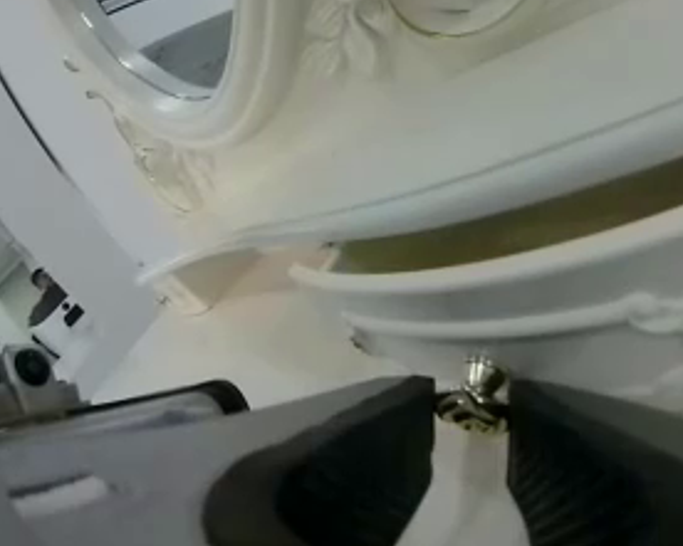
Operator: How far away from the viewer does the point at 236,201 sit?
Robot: around 50.2cm
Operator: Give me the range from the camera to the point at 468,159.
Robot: around 9.3cm
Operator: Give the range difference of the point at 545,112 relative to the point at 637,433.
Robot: around 2.4cm
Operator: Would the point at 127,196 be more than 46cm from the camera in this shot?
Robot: yes
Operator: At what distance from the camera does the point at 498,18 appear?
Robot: around 15.4cm
